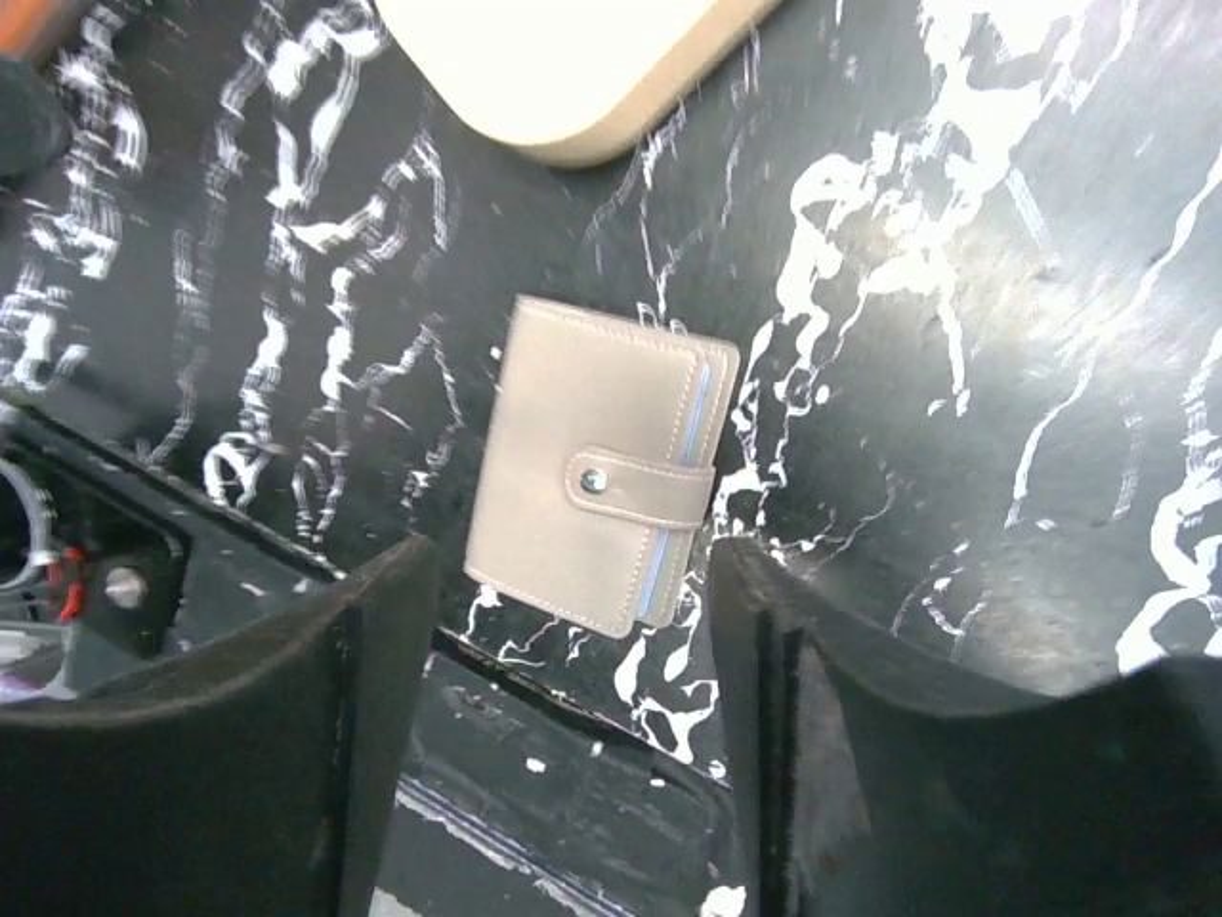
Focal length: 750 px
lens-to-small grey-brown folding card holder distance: 0.252 m
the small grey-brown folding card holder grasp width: 0.081 m
